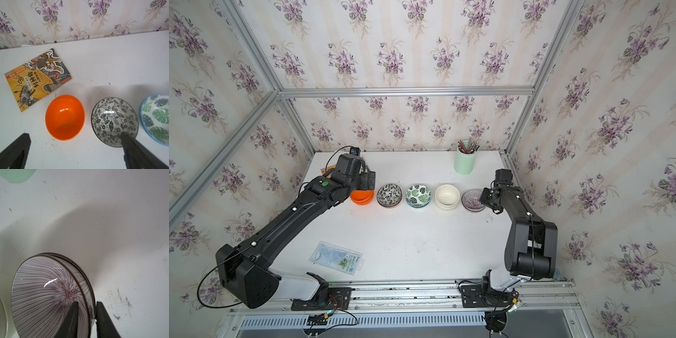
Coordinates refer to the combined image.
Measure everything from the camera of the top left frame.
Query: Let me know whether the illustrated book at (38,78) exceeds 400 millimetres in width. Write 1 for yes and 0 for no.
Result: 0
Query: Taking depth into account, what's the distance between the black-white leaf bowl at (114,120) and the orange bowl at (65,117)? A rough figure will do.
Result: Measured point to point, the black-white leaf bowl at (114,120) and the orange bowl at (65,117) are 16 centimetres apart.
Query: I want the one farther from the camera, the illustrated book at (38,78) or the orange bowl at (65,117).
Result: Comparing the illustrated book at (38,78) with the orange bowl at (65,117), the object at greater depth is the illustrated book.
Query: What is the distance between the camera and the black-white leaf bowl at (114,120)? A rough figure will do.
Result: In this image, the depth of the black-white leaf bowl at (114,120) is roughly 29 centimetres.
